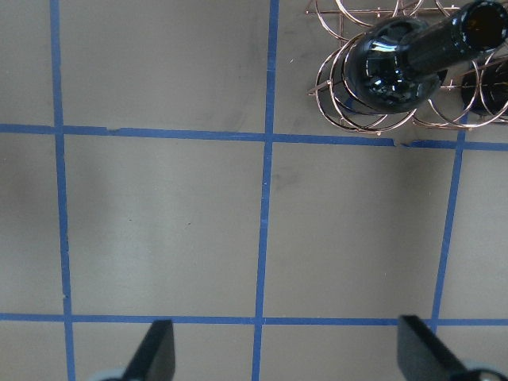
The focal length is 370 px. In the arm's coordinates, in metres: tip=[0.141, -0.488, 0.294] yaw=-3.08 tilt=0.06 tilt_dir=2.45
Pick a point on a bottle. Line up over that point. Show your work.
Bottle: pixel (392, 69)
Spot straight below the gripper: (256, 206)
Offset right in the picture ≈ 0.091 m
Offset up in the picture ≈ 0.129 m
Picture right, in the arm's axes = (cos(yaw), sin(yaw)) = (cos(-3.08), sin(-3.08)) = (-0.998, -0.062)
Picture up, in the arm's axes = (-sin(yaw), cos(yaw)) = (0.062, -0.998)
Move = offset right × picture right + offset up × picture up = 0.091 × (-0.998, -0.062) + 0.129 × (0.062, -0.998) = (-0.083, -0.134) m
Goal = tip + move = (0.141, -0.488) + (-0.083, -0.134) = (0.058, -0.622) m
Distance to move = √((-0.083)² + (-0.134)²) = 0.158 m
Lined up to begin with (within 0.02 m)? 0.158 ≥ 0.02, so no
